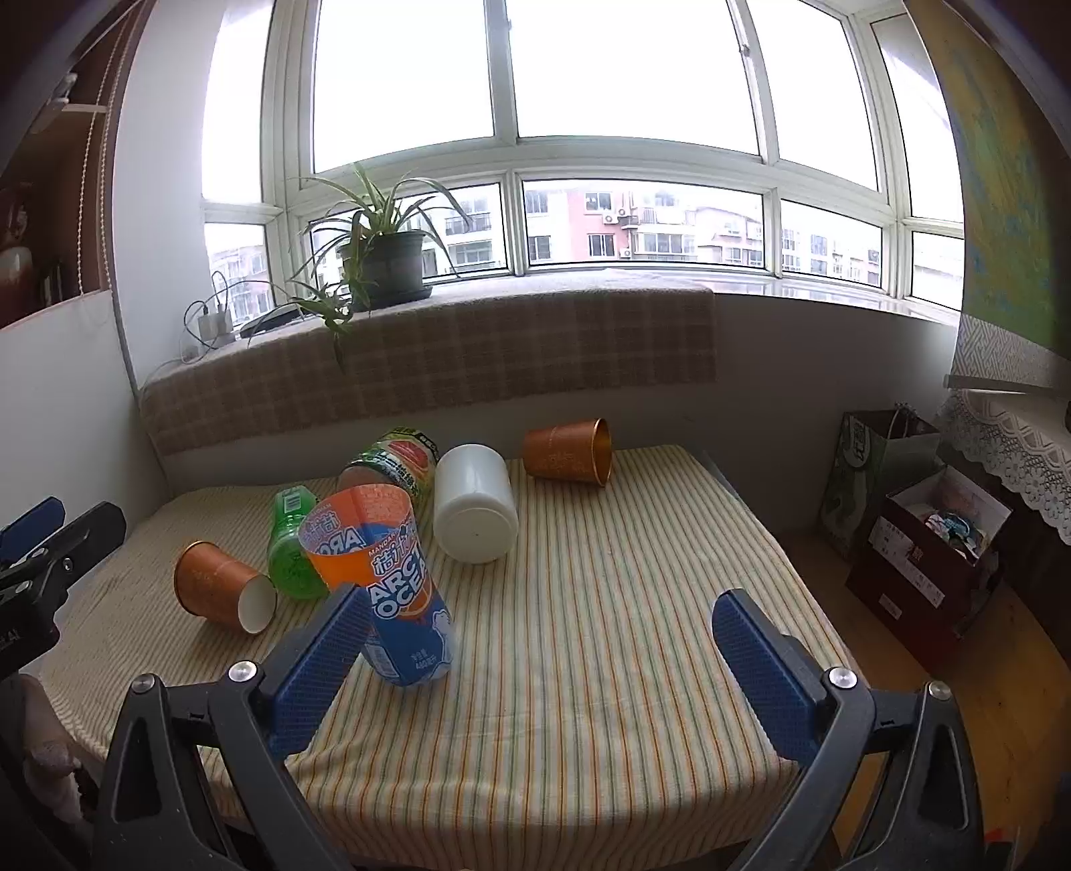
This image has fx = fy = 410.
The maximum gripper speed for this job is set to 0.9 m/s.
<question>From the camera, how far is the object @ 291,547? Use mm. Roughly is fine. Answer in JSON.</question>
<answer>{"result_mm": 289}</answer>
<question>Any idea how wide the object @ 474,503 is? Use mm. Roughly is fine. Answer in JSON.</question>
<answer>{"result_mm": 68}</answer>
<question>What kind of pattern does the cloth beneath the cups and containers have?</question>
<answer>The cloth has a striped pattern.</answer>
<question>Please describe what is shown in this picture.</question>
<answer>A gripper with two blue-padded fingers faces a group of cups and containers on a cloth-covered table, with a potted plant on the windowsill behind them.</answer>
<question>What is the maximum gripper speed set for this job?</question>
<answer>The maximum gripper speed is set to 0.9 m/s.</answer>
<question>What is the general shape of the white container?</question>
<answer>The white container is roughly cylindrical with rounded edges.</answer>
